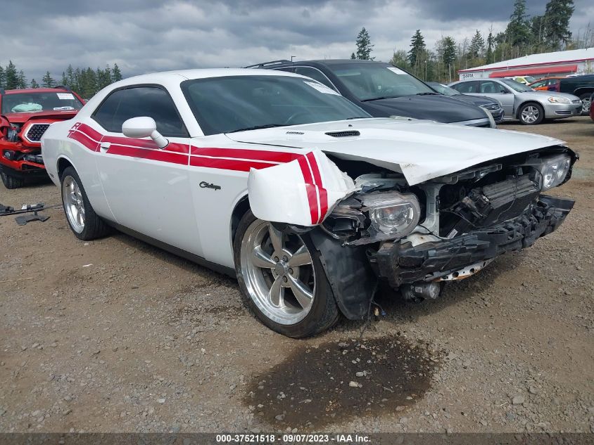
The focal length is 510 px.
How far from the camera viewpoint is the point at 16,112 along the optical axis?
918 centimetres

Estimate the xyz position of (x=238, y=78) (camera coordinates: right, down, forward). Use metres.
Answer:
(-0.45, -1.12, 3.96)

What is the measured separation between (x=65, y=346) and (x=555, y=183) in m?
3.21

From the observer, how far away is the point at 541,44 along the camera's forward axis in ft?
250

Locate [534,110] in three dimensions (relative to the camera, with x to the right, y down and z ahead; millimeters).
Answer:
(6781, -3195, 14544)

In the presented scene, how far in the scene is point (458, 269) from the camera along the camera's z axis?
108 inches

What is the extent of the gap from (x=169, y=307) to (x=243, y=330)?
0.70m

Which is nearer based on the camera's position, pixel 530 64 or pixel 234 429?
pixel 234 429

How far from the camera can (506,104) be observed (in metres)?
14.9

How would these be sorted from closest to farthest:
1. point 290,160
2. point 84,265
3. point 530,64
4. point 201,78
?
point 290,160 → point 201,78 → point 84,265 → point 530,64

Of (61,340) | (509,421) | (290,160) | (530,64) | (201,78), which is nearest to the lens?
(509,421)

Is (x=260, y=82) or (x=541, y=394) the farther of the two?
(x=260, y=82)

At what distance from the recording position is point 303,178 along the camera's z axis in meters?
2.50

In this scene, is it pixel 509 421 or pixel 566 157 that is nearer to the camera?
pixel 509 421

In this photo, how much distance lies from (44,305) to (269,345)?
6.10ft

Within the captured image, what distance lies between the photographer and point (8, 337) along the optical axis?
10.6 ft

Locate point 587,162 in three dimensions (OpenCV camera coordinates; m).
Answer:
(4.48, -0.92, 7.87)

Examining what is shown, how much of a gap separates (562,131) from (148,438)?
12.9 m

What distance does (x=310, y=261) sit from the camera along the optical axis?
2777mm

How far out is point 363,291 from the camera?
8.83ft

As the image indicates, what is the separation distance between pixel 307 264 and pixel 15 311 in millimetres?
2234

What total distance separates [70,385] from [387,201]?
6.26ft

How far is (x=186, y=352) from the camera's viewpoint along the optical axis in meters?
2.94
